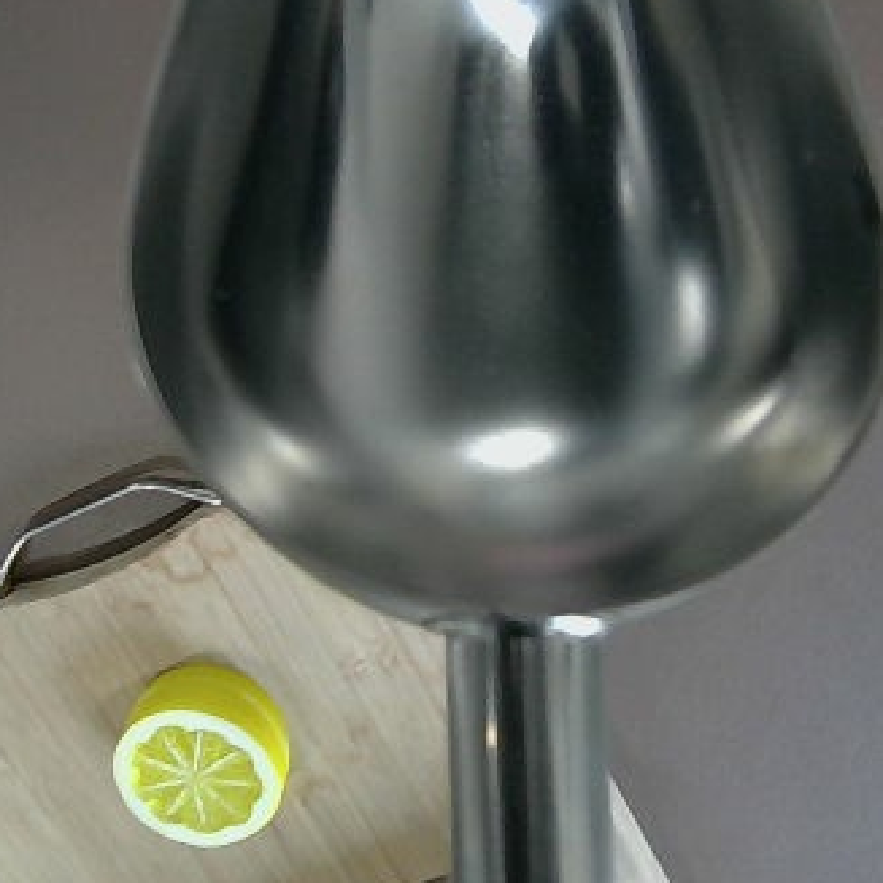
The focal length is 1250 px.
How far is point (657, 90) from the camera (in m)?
0.134
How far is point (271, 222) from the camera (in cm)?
13.7
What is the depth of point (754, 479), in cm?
14.3
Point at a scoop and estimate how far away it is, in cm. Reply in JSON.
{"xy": [511, 241], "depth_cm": 13.1}
